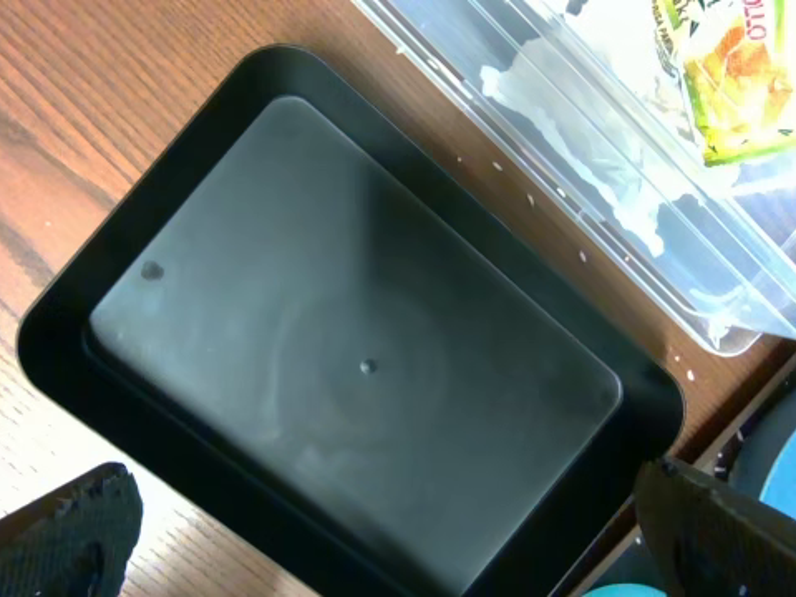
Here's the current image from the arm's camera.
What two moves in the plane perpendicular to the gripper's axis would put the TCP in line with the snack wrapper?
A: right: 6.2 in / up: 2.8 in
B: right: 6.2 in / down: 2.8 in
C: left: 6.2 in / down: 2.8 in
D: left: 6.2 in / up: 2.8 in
A

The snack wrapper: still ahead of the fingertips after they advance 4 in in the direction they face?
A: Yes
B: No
A

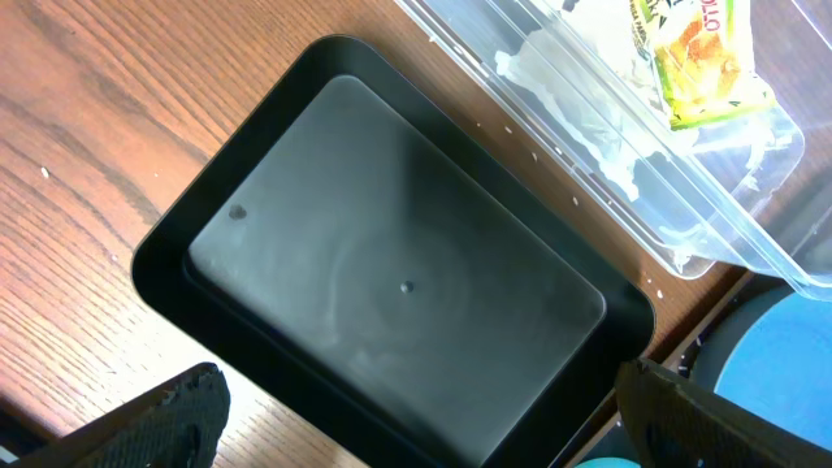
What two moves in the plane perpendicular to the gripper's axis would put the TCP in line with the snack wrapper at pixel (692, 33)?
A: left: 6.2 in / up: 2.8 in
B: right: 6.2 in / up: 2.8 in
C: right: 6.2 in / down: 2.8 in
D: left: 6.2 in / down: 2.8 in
B

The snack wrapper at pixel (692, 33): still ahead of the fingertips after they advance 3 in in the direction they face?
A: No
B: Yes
B

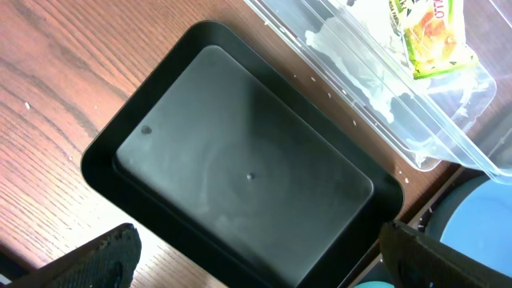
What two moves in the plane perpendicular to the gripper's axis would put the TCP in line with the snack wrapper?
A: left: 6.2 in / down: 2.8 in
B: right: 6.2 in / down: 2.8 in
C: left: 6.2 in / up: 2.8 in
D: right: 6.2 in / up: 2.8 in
D

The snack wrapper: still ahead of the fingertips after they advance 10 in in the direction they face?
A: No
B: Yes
A

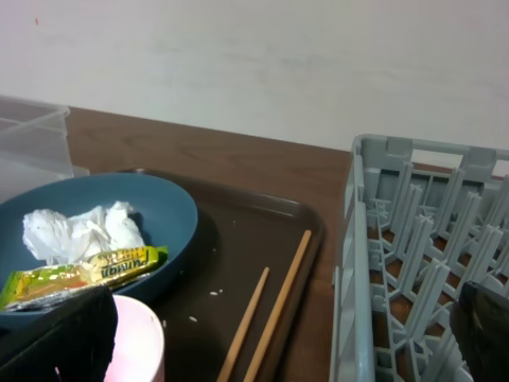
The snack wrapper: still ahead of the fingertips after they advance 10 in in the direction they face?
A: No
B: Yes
A

